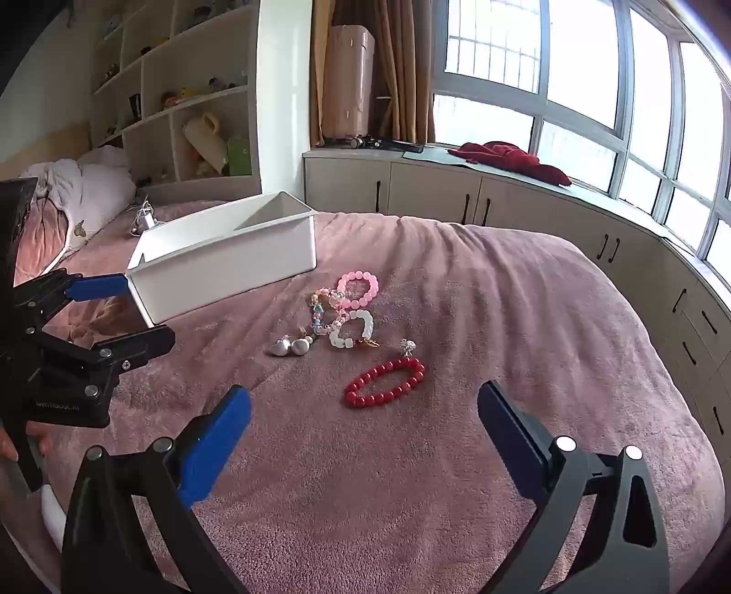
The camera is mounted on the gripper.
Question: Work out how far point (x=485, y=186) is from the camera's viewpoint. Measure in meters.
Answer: 0.940 m or so.

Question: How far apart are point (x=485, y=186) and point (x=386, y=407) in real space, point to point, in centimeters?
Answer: They're about 98.3 cm apart.

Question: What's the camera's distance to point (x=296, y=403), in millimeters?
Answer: Roughly 247 mm from the viewpoint.

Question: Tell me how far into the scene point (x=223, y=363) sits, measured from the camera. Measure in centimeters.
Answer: 28.1 cm, roughly.

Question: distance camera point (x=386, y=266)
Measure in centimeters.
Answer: Somewhere near 45.0 cm.

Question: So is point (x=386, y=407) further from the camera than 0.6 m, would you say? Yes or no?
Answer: No.

